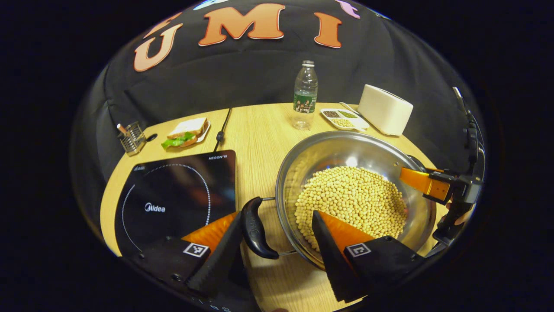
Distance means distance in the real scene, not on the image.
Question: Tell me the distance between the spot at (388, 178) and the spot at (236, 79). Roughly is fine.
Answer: Around 686 mm.

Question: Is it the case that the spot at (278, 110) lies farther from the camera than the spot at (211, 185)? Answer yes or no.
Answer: Yes.

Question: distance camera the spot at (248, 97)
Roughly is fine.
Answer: Around 591 mm.

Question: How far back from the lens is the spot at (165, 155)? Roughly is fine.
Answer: Around 312 mm.

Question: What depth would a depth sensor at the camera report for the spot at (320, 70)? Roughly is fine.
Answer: Around 539 mm.

